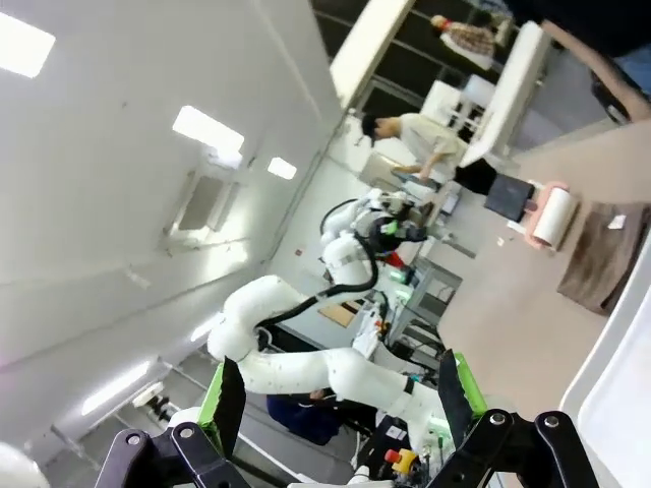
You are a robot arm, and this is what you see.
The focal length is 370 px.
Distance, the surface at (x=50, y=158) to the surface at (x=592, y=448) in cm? ~203 cm
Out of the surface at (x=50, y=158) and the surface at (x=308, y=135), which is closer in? The surface at (x=50, y=158)
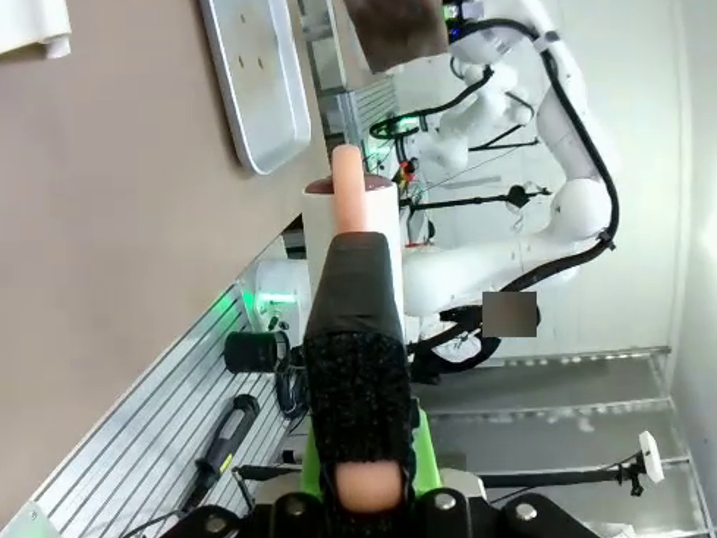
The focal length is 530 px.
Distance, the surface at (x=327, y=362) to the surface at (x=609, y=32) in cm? ~375 cm
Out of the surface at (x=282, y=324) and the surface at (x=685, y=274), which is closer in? The surface at (x=282, y=324)
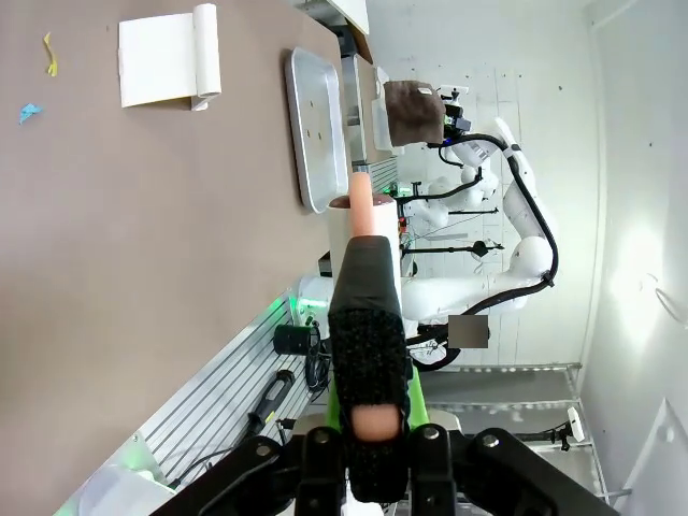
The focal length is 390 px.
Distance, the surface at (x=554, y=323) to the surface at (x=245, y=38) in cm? ~413 cm
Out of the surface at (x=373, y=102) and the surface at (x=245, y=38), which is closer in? The surface at (x=245, y=38)
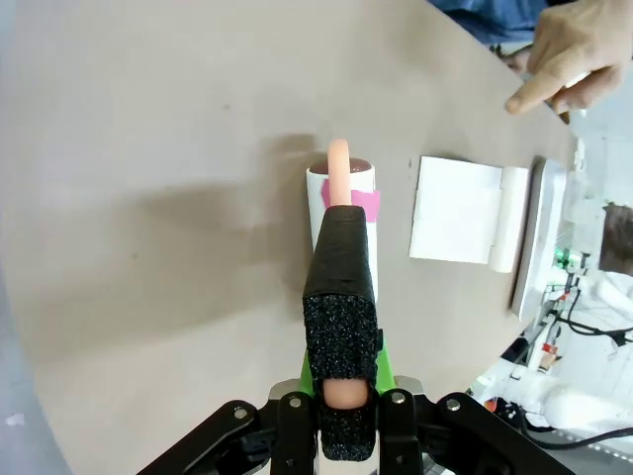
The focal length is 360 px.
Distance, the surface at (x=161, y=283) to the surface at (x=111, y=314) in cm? ~4 cm
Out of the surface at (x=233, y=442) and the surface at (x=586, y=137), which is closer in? The surface at (x=233, y=442)
